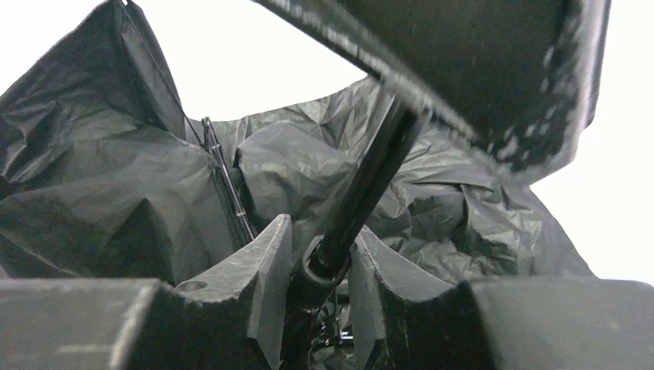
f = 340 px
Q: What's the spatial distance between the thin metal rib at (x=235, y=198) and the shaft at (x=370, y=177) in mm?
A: 193 millimeters
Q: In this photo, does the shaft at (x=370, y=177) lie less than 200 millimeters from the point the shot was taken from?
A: Yep
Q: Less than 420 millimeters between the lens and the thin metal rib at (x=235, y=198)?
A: Yep
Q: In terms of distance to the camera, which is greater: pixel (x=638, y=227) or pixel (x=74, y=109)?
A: Pixel (x=638, y=227)
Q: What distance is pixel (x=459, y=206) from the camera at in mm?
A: 304 millimeters
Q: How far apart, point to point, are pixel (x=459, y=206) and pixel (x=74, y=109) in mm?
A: 328 millimeters
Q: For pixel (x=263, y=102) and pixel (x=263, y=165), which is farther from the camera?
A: Pixel (x=263, y=102)
